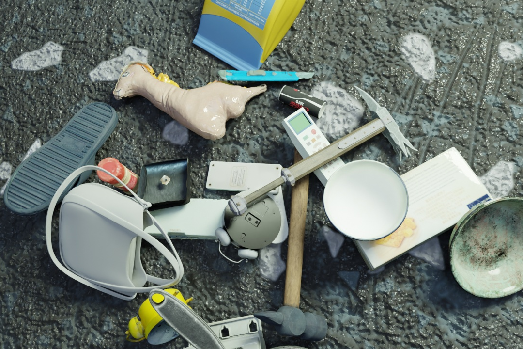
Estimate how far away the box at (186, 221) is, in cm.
77.5
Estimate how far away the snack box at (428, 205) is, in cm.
69.7
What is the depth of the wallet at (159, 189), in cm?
77.9
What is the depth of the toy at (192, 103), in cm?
83.7
